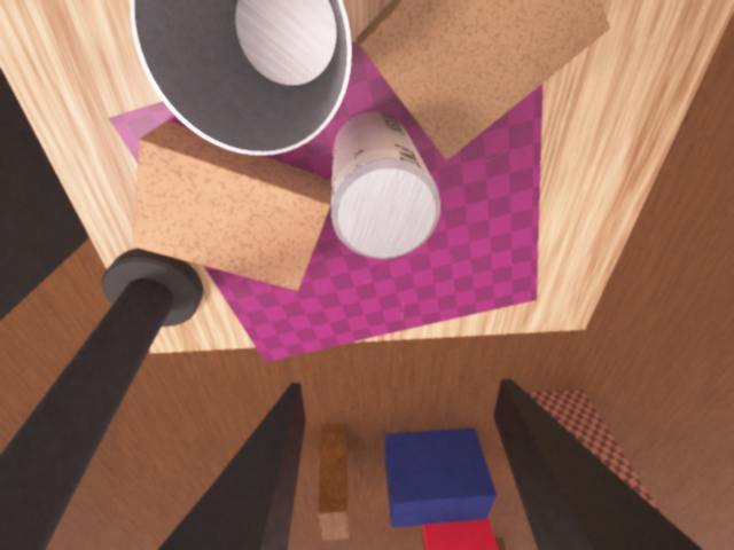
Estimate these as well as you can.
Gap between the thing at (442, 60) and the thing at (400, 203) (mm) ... 11
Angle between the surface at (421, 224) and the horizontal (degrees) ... 0
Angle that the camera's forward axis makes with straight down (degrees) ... 36
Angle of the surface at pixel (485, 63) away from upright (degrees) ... 90
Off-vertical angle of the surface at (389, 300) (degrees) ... 90
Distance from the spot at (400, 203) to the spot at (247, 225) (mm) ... 140
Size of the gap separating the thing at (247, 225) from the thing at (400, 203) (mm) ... 11
